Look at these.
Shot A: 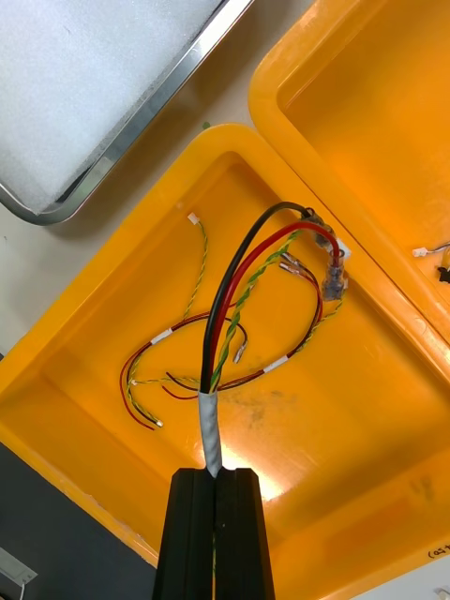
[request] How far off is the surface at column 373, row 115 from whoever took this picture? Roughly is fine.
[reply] 245 mm
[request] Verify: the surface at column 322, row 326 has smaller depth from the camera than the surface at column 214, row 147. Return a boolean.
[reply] false
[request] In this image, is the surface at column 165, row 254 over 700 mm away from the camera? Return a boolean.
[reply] false
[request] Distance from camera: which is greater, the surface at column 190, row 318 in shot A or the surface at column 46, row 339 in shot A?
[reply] the surface at column 190, row 318 in shot A
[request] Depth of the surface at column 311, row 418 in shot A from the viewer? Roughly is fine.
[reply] 328 mm
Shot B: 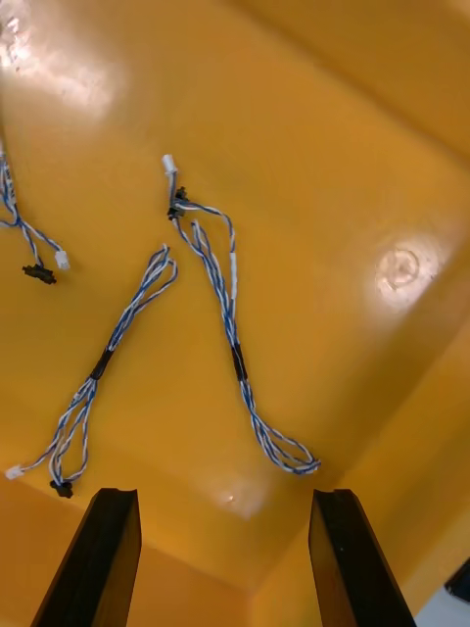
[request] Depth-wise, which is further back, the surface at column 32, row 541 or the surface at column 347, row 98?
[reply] the surface at column 32, row 541
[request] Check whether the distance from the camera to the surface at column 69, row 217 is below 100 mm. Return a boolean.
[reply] false
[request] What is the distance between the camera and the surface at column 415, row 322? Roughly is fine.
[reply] 194 mm
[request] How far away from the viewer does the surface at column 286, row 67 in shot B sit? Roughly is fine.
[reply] 166 mm
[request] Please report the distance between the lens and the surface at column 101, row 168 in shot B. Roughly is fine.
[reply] 178 mm
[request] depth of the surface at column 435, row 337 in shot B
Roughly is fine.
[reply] 195 mm
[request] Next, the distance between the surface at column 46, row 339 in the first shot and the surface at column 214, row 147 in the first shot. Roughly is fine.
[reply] 173 mm
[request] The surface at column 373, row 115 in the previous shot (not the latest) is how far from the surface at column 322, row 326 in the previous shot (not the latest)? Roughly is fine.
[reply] 155 mm
